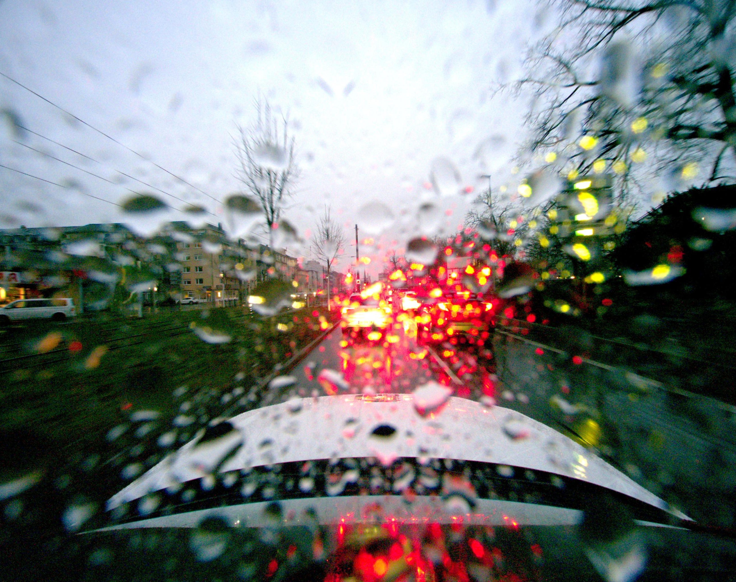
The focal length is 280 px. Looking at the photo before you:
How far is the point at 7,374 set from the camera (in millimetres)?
5227

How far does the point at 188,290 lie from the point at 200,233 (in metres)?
13.1

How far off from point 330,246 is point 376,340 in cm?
1080

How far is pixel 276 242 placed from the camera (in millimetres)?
8511

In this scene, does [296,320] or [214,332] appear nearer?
[214,332]

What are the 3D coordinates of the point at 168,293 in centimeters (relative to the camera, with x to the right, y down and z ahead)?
(-4778, 92, 6432)

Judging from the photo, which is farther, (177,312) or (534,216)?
(177,312)

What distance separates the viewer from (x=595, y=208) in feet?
32.3

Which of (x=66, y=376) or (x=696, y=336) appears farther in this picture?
(x=696, y=336)

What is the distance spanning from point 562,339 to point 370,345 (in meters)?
7.38

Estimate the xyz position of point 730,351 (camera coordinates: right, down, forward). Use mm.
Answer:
(7373, 1253, 5682)

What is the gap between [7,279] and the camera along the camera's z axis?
24824 mm

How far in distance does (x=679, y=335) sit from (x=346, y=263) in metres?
31.0

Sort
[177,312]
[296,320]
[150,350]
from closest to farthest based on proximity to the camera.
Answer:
[150,350], [296,320], [177,312]

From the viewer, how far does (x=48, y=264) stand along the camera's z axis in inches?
1116

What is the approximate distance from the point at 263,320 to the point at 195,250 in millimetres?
60171

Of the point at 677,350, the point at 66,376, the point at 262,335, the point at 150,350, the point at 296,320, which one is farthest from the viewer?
the point at 296,320

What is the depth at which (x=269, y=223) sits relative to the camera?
8572mm

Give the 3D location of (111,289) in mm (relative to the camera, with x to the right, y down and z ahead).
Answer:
(-33503, 8, 35220)

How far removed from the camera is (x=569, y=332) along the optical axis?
9.64 meters

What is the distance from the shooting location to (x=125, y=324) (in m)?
14.5

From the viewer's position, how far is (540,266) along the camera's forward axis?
1063cm

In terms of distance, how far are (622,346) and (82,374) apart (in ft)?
39.8
